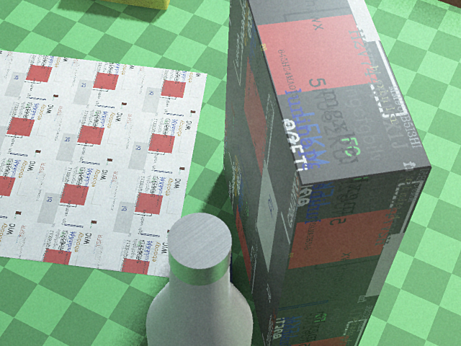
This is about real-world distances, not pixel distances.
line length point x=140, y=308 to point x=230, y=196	12 cm
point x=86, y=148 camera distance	69 cm
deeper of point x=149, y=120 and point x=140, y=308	point x=149, y=120
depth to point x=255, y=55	46 cm
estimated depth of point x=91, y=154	68 cm
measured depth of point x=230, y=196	66 cm
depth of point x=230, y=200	66 cm
